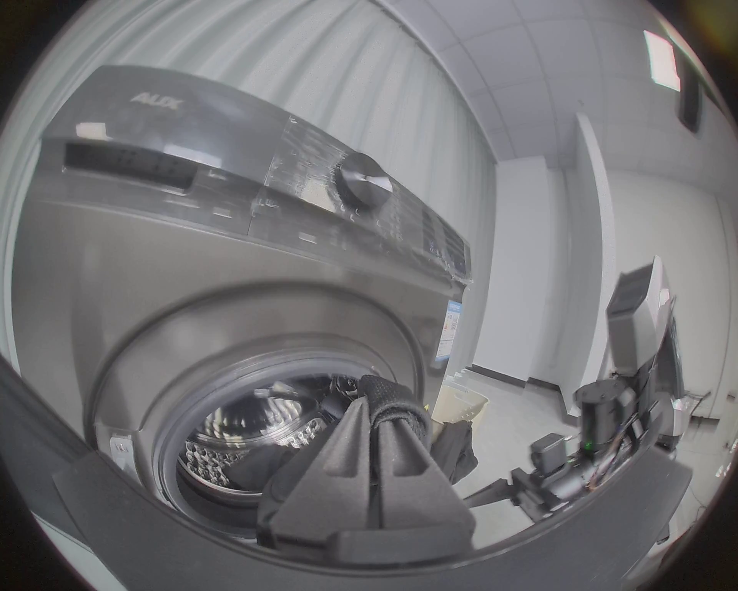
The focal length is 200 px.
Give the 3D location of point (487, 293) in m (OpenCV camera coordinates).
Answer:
(1.441, -0.026, 2.210)

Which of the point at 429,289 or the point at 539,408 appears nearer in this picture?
the point at 429,289

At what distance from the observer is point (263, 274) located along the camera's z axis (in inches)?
5.36

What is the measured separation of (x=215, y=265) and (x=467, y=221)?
6.270 feet

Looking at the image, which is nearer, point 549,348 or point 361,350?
point 361,350

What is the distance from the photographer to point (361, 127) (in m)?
0.79

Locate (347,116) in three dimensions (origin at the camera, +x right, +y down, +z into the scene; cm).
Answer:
(-10.0, -83.5, 73.8)

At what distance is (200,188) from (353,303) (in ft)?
0.53

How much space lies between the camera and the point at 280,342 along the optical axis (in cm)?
16.5

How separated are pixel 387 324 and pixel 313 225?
14.6 centimetres

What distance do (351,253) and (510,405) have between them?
1994mm

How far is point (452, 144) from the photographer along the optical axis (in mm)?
1354

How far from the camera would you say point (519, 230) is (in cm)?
200.7

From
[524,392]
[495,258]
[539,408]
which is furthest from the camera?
[495,258]

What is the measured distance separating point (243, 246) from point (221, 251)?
0.01m

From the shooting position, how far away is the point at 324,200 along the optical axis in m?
0.15

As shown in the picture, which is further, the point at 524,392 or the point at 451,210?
the point at 524,392

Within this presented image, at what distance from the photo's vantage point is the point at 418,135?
1.05m

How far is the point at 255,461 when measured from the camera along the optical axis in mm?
291

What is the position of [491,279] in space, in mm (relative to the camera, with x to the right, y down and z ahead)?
(1479, -188, 2186)

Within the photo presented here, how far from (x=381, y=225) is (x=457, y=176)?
1.71 metres

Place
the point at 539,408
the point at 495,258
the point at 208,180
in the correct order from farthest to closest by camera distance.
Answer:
1. the point at 495,258
2. the point at 539,408
3. the point at 208,180

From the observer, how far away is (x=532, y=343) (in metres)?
1.84
